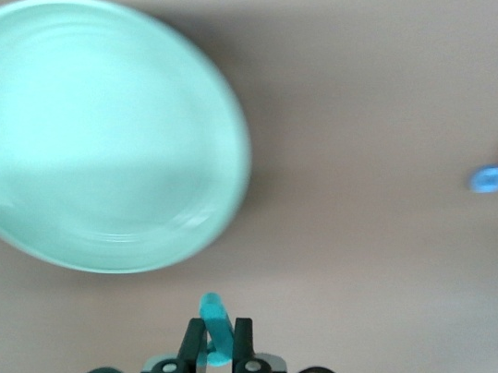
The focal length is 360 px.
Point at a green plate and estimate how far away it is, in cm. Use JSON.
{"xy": [96, 143], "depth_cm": 26.1}
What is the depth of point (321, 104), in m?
0.264
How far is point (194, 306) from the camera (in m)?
0.363
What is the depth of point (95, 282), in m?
0.336
